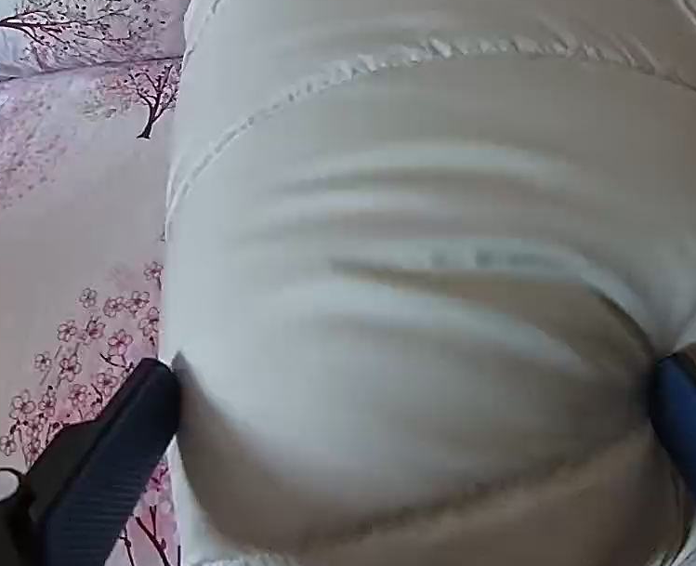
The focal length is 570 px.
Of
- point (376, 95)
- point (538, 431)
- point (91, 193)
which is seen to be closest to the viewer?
point (538, 431)

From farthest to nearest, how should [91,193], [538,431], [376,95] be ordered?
[91,193], [376,95], [538,431]

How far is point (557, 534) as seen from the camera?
8.6 centimetres

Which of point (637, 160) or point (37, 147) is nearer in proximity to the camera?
point (637, 160)

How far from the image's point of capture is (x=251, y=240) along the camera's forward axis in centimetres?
11.2

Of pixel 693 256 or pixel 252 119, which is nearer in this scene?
pixel 693 256

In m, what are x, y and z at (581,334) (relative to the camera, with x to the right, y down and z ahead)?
(0.040, 0.010, 0.093)

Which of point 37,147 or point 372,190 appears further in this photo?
point 37,147

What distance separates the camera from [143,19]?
13.35 inches

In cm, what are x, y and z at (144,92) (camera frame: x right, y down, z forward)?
(-13.9, -12.3, 35.3)

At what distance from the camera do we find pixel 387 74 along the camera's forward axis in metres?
0.116

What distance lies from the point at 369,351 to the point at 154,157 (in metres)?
0.260

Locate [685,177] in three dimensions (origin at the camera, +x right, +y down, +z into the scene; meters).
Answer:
(0.069, -0.020, 0.102)

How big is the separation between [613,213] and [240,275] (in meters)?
0.072

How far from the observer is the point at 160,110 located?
0.339m

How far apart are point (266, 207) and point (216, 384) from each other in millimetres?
36

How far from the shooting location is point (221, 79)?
145mm

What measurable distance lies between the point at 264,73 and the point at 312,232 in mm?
51

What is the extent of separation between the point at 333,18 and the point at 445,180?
59 millimetres

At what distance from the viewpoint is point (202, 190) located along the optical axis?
5.09 inches

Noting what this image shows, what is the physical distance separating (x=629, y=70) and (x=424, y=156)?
5.7 cm

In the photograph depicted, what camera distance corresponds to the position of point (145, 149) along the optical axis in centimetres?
31.6

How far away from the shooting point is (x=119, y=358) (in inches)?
9.10
